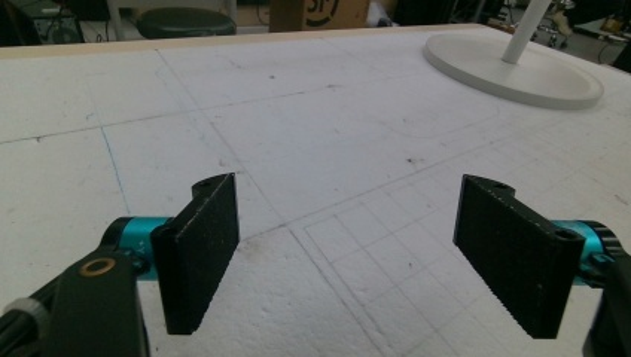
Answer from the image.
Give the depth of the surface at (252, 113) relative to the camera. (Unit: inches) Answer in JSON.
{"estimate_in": 9.7}
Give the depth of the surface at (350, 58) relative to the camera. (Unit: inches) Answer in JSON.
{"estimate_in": 14.5}
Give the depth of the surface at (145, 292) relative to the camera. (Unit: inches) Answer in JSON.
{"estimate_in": 4.4}
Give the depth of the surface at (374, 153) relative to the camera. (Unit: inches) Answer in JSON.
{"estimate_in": 8.8}
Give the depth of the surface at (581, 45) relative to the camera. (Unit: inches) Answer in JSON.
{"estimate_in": 106.4}
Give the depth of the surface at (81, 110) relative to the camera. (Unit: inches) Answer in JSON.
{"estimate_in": 8.6}
